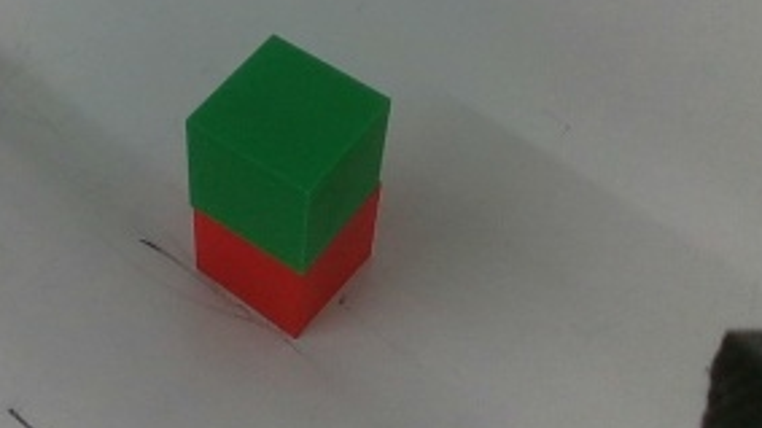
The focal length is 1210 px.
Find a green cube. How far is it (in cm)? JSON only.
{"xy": [289, 127], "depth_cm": 38.8}
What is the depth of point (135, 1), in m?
0.57
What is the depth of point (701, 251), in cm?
48.9
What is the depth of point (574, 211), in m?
0.50
